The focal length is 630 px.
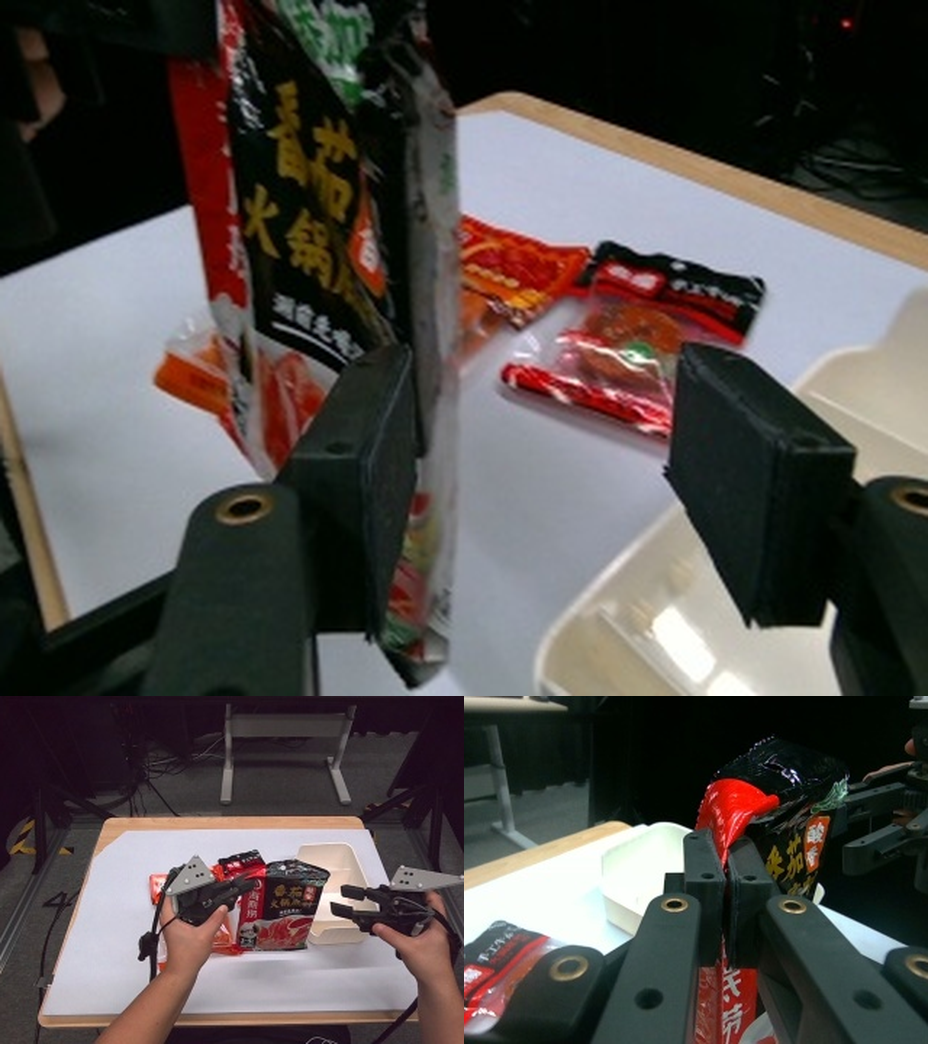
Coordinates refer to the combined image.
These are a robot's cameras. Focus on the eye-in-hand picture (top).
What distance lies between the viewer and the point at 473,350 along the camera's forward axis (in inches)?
15.46

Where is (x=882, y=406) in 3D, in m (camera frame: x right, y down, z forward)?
(0.195, 0.028, 0.283)

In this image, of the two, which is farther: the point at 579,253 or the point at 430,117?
the point at 579,253

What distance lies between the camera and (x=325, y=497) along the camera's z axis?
7.1 cm

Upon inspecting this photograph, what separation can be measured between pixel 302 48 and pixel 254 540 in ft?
0.368

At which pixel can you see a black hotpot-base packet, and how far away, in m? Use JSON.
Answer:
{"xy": [314, 218], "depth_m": 0.157}

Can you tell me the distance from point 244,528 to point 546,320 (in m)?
0.352

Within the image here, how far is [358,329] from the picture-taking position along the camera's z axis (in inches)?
6.10

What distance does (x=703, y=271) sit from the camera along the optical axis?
412 millimetres

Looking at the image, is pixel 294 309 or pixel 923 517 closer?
pixel 923 517

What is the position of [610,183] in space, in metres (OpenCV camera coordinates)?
(0.125, -0.139, 0.530)

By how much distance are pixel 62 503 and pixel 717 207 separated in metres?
0.477

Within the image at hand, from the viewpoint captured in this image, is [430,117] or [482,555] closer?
[430,117]

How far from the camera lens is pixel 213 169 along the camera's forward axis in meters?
0.194

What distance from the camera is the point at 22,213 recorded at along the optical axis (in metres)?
0.247

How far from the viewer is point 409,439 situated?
0.094 metres

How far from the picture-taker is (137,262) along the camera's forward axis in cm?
52.6

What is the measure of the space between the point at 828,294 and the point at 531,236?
0.685 ft
